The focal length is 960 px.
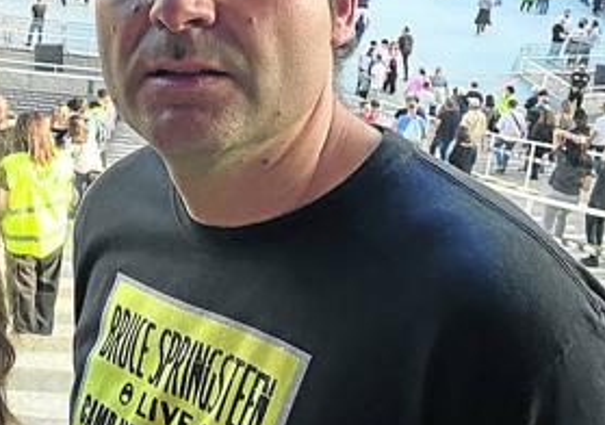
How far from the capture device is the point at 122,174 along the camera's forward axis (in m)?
2.19

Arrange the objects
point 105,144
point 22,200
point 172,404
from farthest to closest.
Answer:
point 105,144 > point 22,200 > point 172,404

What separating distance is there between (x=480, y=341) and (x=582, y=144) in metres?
7.55

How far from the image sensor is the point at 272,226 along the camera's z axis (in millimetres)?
1657

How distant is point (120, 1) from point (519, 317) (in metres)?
0.81

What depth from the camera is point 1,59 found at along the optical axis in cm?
1409

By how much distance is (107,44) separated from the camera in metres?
1.65

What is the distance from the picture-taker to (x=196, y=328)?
1.70m

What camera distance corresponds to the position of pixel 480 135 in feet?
34.0

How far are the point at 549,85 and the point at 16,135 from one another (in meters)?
12.7

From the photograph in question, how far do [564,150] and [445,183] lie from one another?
7.50 metres

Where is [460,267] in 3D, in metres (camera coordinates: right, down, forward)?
(0.23, 0.08, 1.45)

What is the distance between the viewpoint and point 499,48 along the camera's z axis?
1922 cm

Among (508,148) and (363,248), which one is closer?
(363,248)

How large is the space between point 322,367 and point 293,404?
0.24 ft

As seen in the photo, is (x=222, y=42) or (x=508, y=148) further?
(x=508, y=148)

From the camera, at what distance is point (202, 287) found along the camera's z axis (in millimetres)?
1719

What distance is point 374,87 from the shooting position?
15715 millimetres

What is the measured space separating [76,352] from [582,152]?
7.27 m

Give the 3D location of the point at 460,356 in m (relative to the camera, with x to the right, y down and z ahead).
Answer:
(0.22, 0.20, 1.41)

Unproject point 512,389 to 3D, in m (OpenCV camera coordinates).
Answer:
(0.28, 0.23, 1.37)

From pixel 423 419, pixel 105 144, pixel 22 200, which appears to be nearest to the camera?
pixel 423 419

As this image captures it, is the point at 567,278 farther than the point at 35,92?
No
